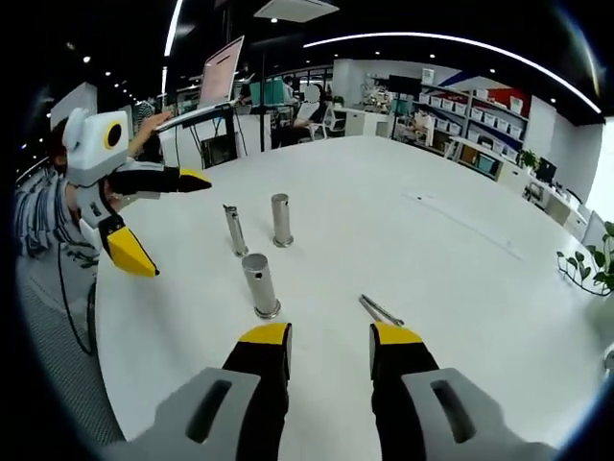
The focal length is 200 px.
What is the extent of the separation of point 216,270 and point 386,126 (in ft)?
12.865

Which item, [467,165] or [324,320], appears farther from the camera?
[467,165]

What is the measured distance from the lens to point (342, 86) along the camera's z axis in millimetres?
4566

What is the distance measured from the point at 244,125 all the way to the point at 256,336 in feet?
7.049

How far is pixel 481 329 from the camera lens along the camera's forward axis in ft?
0.496

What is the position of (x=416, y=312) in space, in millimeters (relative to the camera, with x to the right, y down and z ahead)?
(100, 79, 179)

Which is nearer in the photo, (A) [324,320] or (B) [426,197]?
(A) [324,320]

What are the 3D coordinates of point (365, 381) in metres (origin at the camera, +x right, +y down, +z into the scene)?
(0.037, 0.116, 0.127)

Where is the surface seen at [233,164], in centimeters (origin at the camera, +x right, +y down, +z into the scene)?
(-23.3, -19.2, 49.7)

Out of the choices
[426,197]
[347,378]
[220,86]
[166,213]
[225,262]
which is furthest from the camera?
[220,86]

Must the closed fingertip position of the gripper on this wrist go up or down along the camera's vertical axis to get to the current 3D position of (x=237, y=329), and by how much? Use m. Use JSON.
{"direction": "down", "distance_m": 0.024}

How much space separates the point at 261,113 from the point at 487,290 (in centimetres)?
186.4

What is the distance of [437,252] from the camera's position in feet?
0.829

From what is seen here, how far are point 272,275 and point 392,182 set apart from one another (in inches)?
13.87

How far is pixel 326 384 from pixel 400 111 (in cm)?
418.4

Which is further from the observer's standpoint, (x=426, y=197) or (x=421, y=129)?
(x=421, y=129)

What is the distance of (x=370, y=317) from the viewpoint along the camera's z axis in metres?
0.177

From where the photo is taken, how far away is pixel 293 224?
289 millimetres

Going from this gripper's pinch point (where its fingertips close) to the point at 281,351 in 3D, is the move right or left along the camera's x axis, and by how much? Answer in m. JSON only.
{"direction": "left", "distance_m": 0.021}

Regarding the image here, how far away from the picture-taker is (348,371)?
135 mm

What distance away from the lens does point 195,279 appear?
0.198 m

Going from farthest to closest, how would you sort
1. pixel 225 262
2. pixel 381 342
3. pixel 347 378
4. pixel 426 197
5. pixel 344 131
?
pixel 344 131 > pixel 426 197 > pixel 225 262 > pixel 347 378 > pixel 381 342

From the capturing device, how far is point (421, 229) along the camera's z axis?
0.295 meters

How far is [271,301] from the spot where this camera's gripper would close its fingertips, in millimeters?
58

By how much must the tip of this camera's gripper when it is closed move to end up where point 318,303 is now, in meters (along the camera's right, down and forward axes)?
(-0.005, 0.004, 0.063)

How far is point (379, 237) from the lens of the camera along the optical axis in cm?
27.2

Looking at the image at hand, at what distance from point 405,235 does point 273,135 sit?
86.90 inches
